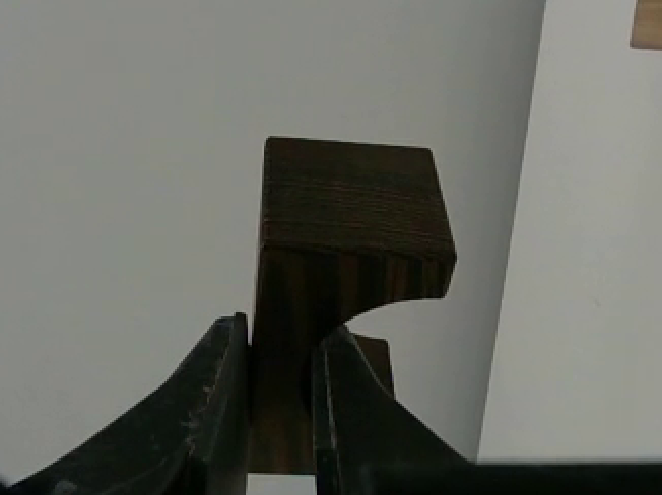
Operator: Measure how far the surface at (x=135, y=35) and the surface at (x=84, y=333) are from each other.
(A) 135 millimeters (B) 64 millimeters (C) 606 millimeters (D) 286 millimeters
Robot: D
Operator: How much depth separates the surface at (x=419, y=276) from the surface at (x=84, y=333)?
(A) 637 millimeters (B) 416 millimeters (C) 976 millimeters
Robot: A
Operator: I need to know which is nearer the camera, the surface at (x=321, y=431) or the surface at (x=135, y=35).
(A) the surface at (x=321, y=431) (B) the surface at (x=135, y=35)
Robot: A
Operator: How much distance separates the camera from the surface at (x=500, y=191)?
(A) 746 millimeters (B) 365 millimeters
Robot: A
